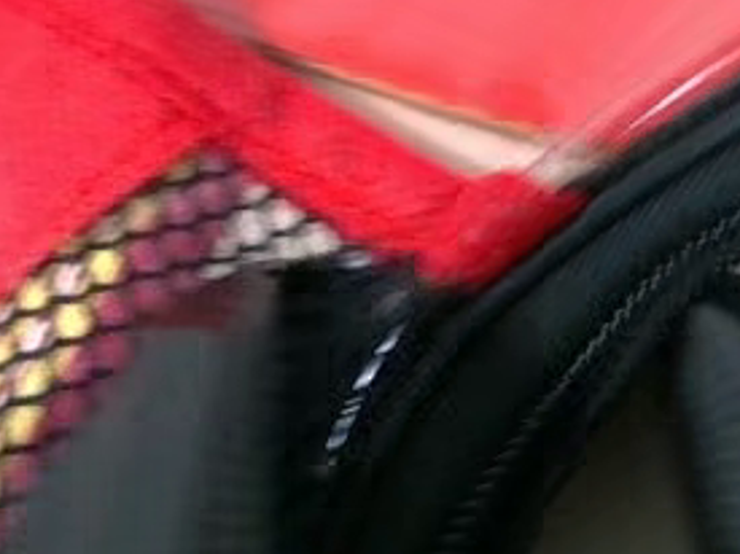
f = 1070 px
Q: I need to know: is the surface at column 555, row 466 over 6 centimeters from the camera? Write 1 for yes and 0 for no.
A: 1
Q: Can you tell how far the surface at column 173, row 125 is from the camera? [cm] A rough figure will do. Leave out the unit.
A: 10
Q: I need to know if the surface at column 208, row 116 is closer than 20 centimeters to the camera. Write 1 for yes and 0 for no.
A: 1
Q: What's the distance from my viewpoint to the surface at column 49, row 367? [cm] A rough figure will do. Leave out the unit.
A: 9
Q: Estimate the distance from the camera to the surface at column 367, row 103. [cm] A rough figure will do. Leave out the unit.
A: 10
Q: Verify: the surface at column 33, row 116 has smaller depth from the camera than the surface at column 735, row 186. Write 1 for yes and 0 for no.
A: 0
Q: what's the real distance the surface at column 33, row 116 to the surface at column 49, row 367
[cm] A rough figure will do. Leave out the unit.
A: 3
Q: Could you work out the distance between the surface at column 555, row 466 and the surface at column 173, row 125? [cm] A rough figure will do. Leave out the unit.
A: 5
